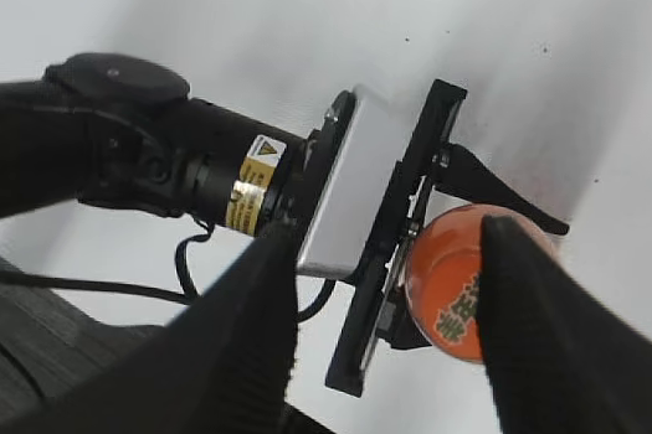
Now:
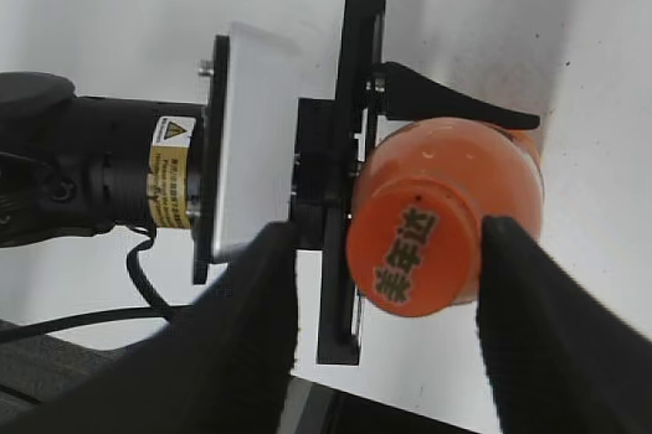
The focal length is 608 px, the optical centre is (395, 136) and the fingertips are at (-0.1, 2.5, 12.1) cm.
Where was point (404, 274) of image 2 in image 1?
[462, 322]
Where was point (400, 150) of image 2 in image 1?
[460, 224]
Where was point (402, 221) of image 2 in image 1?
[471, 281]
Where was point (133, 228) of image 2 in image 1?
[197, 220]
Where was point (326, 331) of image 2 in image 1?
[339, 359]
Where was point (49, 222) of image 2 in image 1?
[133, 196]
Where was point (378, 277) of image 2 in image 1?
[440, 318]
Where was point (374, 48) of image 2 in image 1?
[445, 128]
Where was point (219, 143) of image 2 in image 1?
[323, 179]
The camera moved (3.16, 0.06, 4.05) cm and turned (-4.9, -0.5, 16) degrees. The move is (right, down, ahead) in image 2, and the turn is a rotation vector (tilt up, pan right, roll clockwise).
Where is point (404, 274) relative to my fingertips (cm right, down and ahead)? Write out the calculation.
Match in image 1: (462, 322)
Lens distortion: small
Without the rotation = (462, 322) rotated by (4.9, 0.5, -16) degrees = (507, 242)
Parallax in x = 507 − 404 = 103 px
Pixels from centre = 507 − 395 = 112 px
Depth = (focal length × move right − pixels from centre × move ahead) / parallax = (608 × 3.16 − 112 × 4.05) / 103 = (1921.28 − 453.6) / 103 = 1467.68 / 103 = 14.2 cm
Right of the camera = (x − centre x) × depth / focal length = (404 − 395) × 14.2 / 608 = 0.2 cm
Down from the camera = (y − centre y) × depth / focal length = (274 − 136) × 14.2 / 608 = 3.2 cm
From the fingertips = (right, down, depth) − fingertips = (0.2, 3.2, 14.2) − (-0.1, 2.5, 12.1) = (0.3, 0.7, 2.1) cm
Between the fingers? no
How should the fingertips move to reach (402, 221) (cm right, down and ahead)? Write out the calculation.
Match in image 1: (471, 281)
Lens distortion: small
Without the rotation = (471, 281) rotated by (4.9, 0.5, -16) degrees = (505, 201)
Parallax in x = 505 − 402 = 103 px
Pixels from centre = 505 − 395 = 110 px
Depth = (focal length × move right − pixels from centre × move ahead) / parallax = (608 × 3.16 − 110 × 4.05) / 103 = (1921.28 − 445.5) / 103 = 1475.78 / 103 = 14.3 cm
Right of the camera = (x − centre x) × depth / focal length = (402 − 395) × 14.3 / 608 = 0.2 cm
Down from the camera = (y − centre y) × depth / focal length = (221 − 136) × 14.3 / 608 = 2.0 cm
From the fingertips = (right, down, depth) − fingertips = (0.2, 2.0, 14.3) − (-0.1, 2.5, 12.1) = (0.3, -0.5, 2.2) cm
Between the fingers? no
